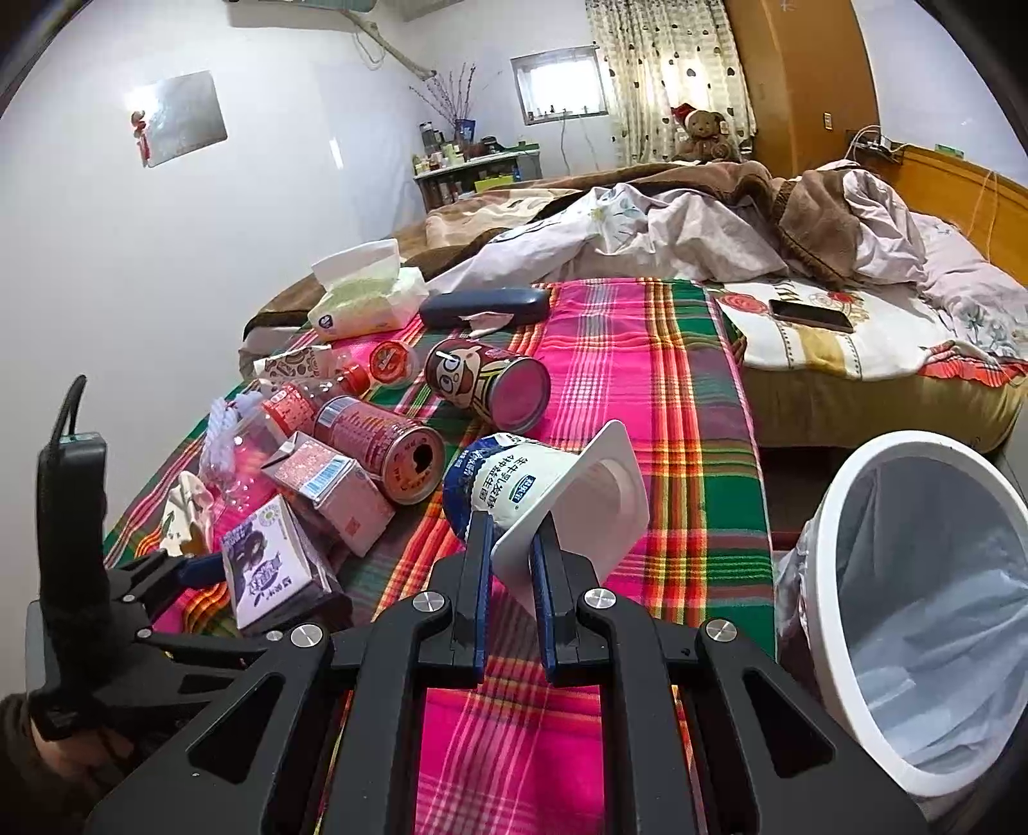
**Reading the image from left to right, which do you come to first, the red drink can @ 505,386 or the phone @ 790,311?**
The red drink can

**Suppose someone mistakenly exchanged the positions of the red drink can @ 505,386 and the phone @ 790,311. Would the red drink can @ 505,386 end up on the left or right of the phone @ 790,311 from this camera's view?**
Right

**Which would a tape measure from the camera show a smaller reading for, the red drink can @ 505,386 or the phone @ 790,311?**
The red drink can

